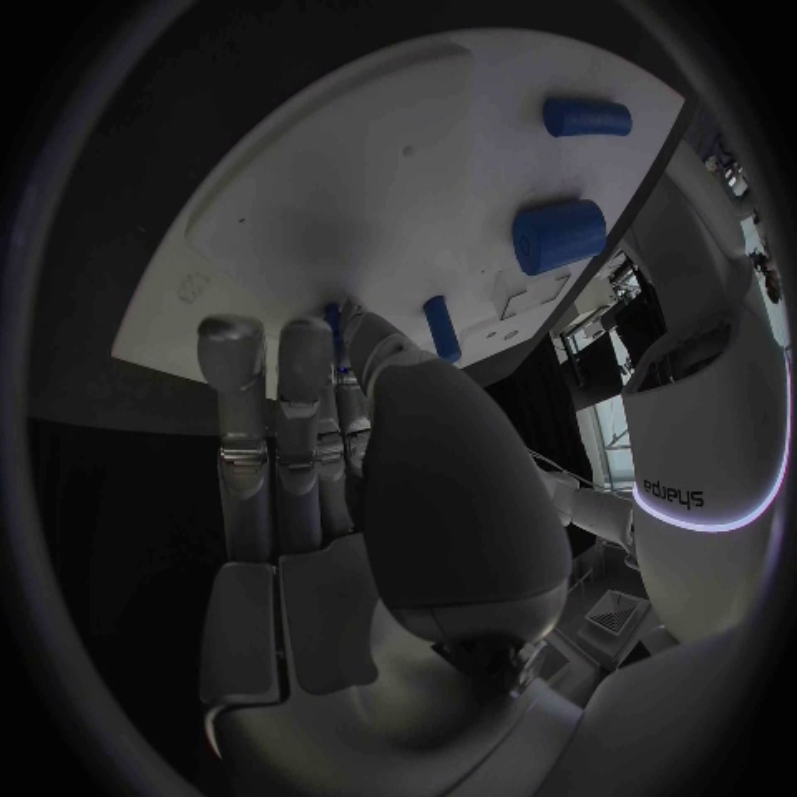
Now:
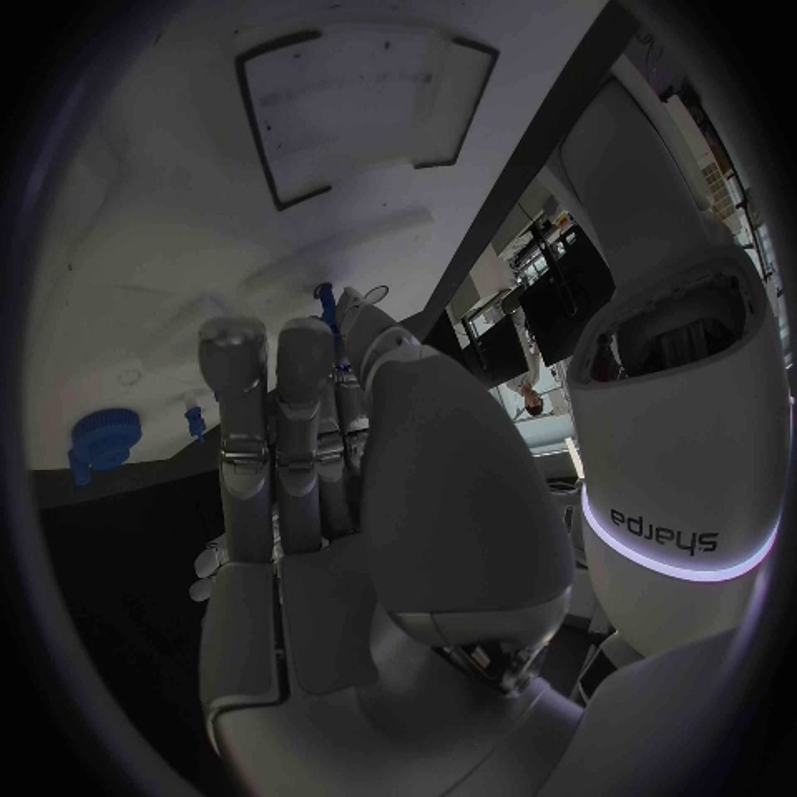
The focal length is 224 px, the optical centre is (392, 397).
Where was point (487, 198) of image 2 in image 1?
[572, 283]
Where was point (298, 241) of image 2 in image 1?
[490, 316]
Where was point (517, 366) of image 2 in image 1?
[613, 384]
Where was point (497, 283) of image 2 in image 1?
[595, 300]
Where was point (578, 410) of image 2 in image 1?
[626, 413]
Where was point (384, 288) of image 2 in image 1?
[515, 331]
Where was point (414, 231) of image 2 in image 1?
[534, 307]
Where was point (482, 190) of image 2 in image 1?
[569, 283]
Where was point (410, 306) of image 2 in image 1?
[525, 336]
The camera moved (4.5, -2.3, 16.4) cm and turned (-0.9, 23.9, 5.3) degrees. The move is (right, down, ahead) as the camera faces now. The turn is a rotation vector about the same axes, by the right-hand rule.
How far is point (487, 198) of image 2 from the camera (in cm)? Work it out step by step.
Match in image 1: (572, 283)
Lens distortion: too large to triangulate
Depth by eye ~ 13.1 cm
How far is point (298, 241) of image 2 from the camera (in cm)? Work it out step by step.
Match in image 1: (490, 316)
Lens distortion: too large to triangulate
Depth by eye ~ 9.1 cm
